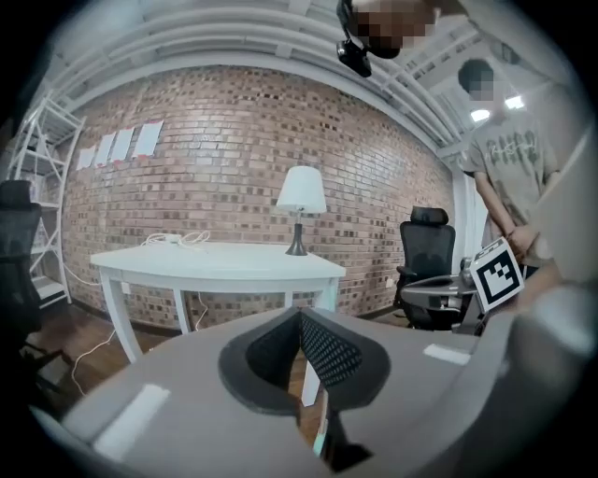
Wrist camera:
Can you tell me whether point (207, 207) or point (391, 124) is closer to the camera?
Point (207, 207).
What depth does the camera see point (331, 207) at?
Around 105.4 centimetres.
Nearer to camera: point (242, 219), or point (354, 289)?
Point (242, 219).
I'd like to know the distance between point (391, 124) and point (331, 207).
Around 146.9 centimetres.
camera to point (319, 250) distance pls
Around 104.1 centimetres.
